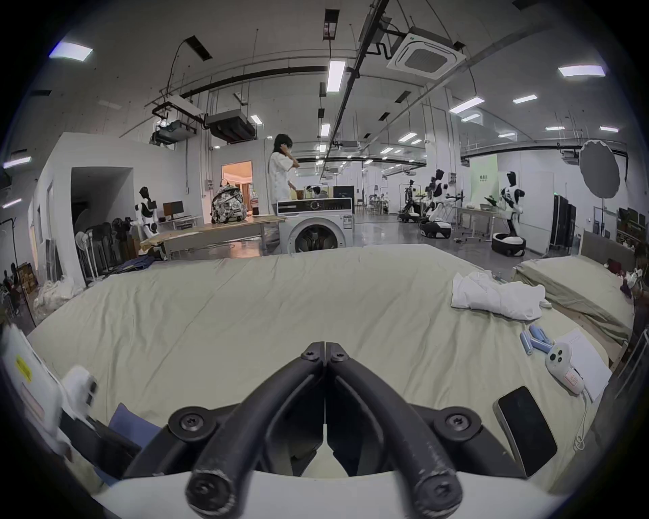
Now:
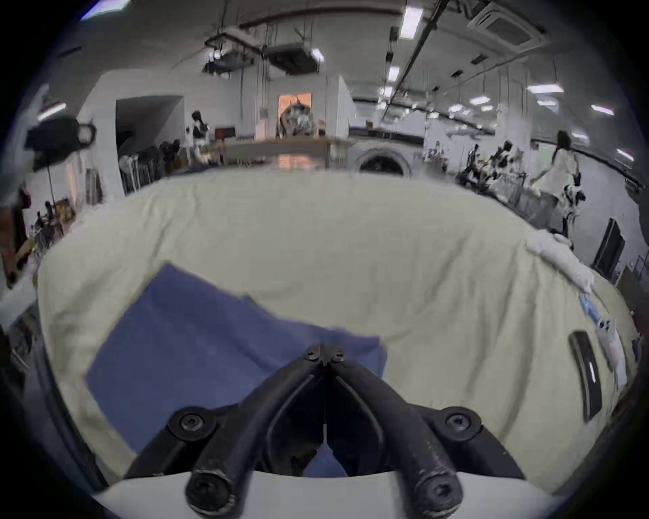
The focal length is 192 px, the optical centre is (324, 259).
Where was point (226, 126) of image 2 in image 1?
[174, 200]
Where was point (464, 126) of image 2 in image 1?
[398, 164]
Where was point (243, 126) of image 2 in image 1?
[189, 199]
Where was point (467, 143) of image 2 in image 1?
[403, 180]
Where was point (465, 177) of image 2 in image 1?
[406, 214]
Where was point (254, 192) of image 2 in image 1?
[183, 304]
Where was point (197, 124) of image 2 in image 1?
[145, 201]
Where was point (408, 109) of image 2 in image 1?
[344, 161]
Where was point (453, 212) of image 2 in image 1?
[367, 291]
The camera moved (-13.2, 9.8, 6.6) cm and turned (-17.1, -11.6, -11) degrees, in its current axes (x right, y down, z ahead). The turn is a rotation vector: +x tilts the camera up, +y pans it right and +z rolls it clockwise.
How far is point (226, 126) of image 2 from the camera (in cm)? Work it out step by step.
Same point in image 1: (174, 200)
Lens distortion: too large to triangulate
Depth: about 441.6 cm
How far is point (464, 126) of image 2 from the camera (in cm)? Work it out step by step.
Same point in image 1: (398, 164)
Lens distortion: too large to triangulate
Depth: about 486.0 cm
